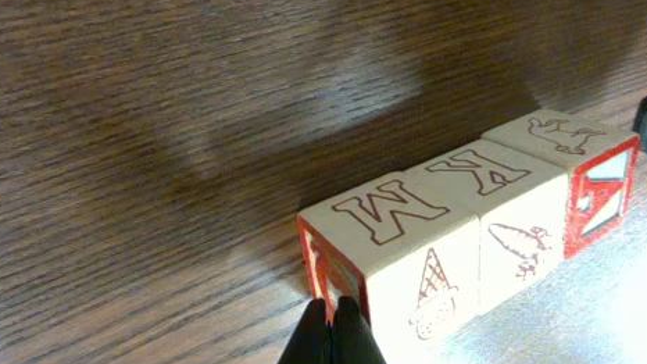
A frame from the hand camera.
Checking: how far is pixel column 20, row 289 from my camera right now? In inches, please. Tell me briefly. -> The distance from the camera to pixel column 20, row 289 is 3.4 inches.
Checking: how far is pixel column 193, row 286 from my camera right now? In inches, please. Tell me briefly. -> The distance from the camera to pixel column 193, row 286 is 4.1 inches.
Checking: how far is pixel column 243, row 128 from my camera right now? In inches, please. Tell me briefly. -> The distance from the camera to pixel column 243, row 128 is 3.8 inches.
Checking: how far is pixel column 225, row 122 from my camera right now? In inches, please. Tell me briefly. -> The distance from the camera to pixel column 225, row 122 is 3.7 inches.
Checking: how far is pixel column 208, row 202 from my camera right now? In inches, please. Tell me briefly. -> The distance from the camera to pixel column 208, row 202 is 3.8 inches.
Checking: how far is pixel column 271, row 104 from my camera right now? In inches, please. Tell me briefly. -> The distance from the camera to pixel column 271, row 104 is 3.8 inches.
